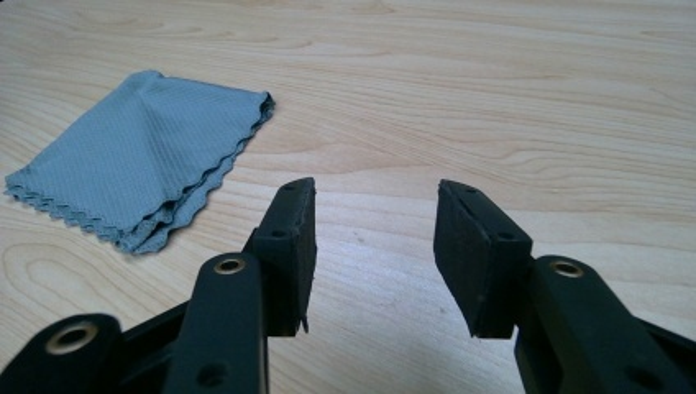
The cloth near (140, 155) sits 0.217 m from the camera.
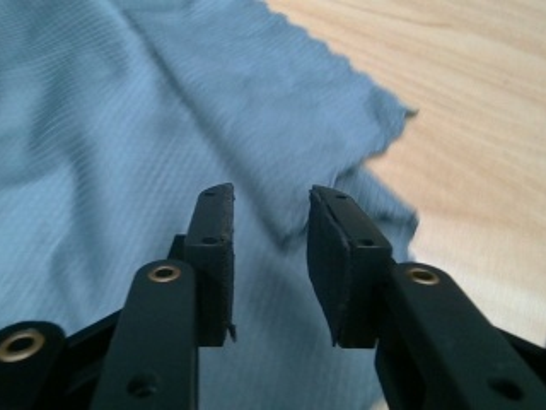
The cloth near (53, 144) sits 0.136 m from the camera.
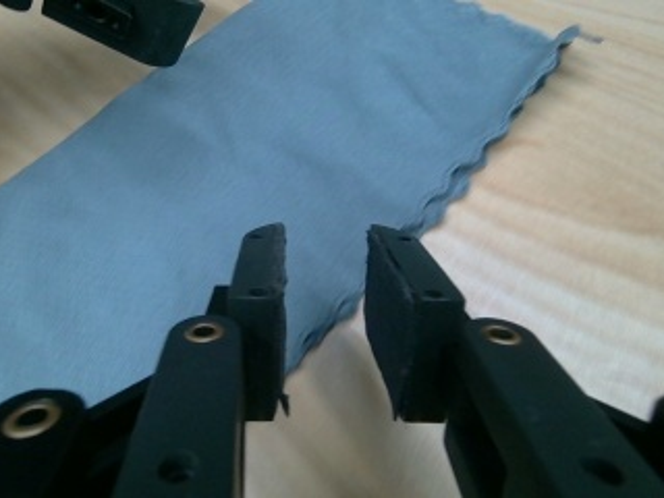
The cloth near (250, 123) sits 0.165 m from the camera.
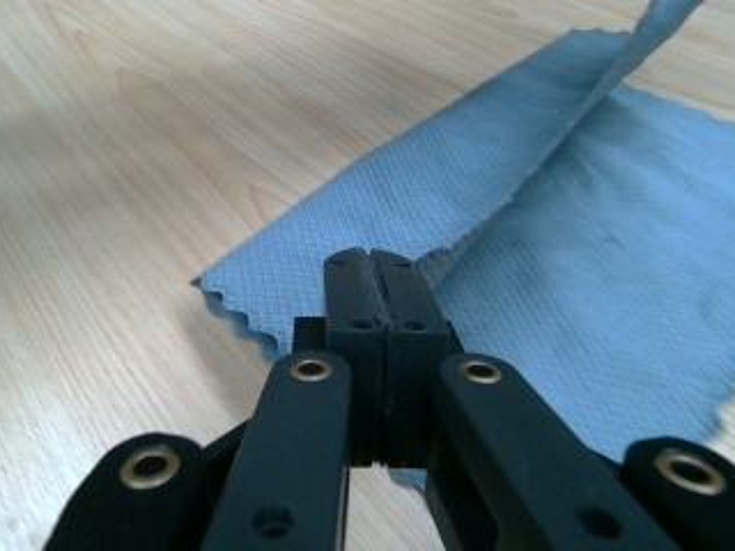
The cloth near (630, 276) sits 0.190 m from the camera.
